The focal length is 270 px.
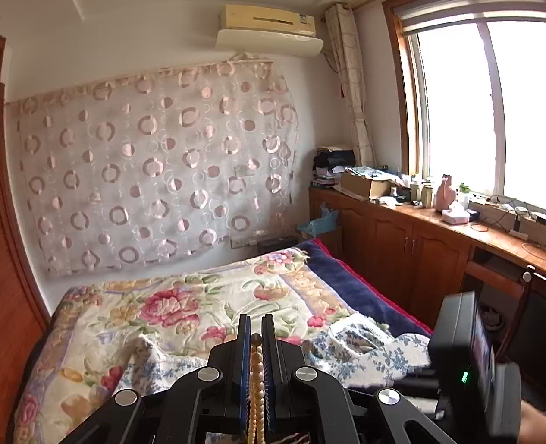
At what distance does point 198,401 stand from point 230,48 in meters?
2.27

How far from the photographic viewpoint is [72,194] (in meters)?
1.55

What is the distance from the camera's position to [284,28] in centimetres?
170.1

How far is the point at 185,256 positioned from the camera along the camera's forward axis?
6.688 feet

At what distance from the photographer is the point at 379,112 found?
6.339 ft

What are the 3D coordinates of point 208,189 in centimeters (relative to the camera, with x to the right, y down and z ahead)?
(-49.3, -25.9, 200.4)

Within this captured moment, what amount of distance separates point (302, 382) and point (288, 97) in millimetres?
2290

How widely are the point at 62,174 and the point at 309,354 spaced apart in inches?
77.89

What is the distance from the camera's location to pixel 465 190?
1.31m

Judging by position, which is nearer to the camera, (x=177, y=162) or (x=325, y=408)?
(x=325, y=408)

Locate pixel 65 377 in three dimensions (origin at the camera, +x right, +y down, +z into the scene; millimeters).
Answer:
(-653, 467, 531)

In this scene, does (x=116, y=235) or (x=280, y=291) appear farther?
(x=116, y=235)

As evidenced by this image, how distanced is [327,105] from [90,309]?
2.36m

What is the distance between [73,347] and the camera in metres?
0.69

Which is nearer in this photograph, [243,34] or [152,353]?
[152,353]

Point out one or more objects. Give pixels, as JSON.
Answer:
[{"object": "pearl necklace", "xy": [257, 398]}]

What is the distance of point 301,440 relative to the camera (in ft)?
0.84

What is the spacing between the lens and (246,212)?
2159 mm
